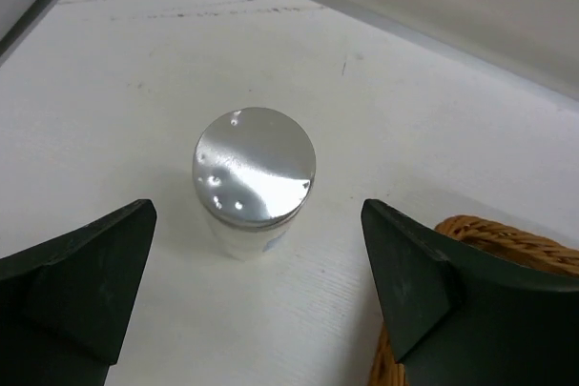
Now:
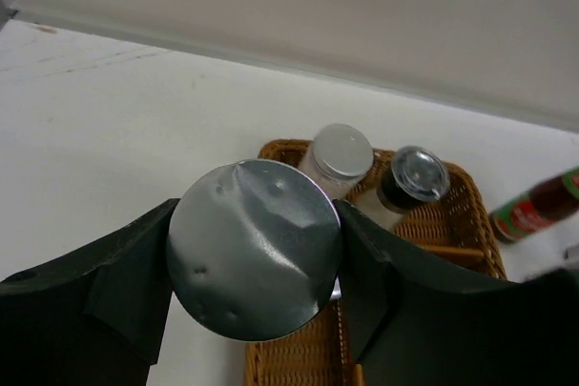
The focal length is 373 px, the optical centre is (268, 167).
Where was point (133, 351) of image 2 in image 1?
on the gripper
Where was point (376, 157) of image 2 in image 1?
out of view
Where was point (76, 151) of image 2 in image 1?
[162, 140]
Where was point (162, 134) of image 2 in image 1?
hidden
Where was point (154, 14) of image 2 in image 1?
out of view
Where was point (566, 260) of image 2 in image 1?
out of view
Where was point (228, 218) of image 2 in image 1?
moved
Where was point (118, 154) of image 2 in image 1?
hidden
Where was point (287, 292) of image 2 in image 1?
moved
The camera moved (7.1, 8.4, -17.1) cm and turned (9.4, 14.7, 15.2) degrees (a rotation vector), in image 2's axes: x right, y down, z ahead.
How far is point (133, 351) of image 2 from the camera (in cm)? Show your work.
In image 1: it moves with the camera, so can't triangulate
Depth: about 9.7 cm
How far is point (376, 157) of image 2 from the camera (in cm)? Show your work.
In image 1: out of view, so can't triangulate
Depth: about 48.0 cm
